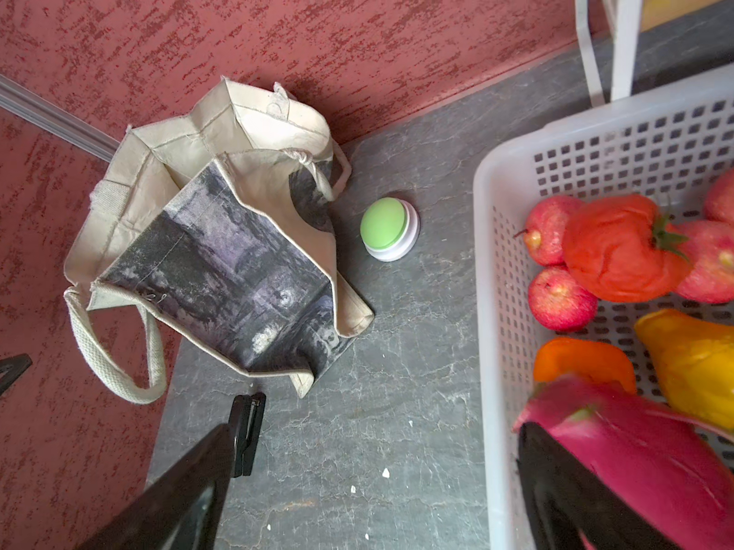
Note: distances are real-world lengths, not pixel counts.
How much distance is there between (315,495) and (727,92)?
52.1 cm

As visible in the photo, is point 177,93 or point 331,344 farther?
point 177,93

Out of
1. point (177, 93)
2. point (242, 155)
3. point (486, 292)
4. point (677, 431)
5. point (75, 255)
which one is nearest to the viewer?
point (677, 431)

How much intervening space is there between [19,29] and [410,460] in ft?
2.44

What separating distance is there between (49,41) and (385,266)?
22.48 inches

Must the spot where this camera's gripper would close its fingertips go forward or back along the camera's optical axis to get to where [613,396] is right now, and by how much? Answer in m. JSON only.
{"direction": "forward", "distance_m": 0.081}

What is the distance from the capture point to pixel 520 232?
298 mm

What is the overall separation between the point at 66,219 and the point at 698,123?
34.63 inches

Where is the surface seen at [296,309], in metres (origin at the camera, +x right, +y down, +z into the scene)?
(-0.081, 0.036, 0.356)

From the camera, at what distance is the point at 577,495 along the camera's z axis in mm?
69

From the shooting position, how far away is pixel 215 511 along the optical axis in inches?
3.46

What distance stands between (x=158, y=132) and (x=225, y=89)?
0.10 m

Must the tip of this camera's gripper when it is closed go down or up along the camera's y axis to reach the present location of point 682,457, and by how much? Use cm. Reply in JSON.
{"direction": "down", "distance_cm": 3.5}

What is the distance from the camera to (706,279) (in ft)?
0.72

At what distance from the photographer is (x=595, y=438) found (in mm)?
163

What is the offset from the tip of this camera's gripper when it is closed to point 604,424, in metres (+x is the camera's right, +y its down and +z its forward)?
(0.126, 0.026, 0.069)

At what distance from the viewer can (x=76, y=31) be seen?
16.78 inches

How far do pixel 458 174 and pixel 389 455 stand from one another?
34.0 centimetres

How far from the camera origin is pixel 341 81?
1.550ft

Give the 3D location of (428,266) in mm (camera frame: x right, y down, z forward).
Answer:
(80, -11, 400)

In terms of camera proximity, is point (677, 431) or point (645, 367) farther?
point (645, 367)

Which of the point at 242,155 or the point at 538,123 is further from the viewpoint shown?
the point at 538,123

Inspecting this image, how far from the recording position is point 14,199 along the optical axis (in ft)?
1.72

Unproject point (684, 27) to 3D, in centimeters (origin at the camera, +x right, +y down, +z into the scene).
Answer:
(33.7, -24.7, 31.5)

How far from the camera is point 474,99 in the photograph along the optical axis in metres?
0.44

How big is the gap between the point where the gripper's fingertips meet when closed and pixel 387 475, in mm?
303

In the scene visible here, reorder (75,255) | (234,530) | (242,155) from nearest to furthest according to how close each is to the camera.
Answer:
1. (242,155)
2. (75,255)
3. (234,530)
